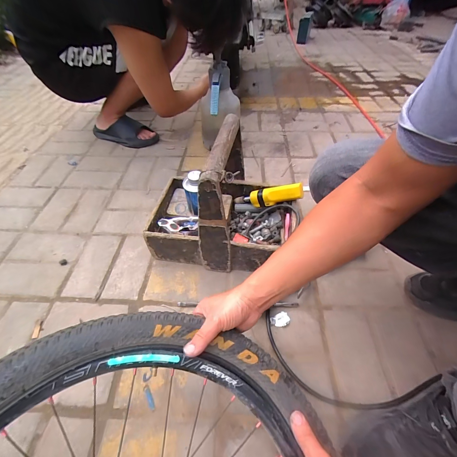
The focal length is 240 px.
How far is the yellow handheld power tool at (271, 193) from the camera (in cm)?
64.4
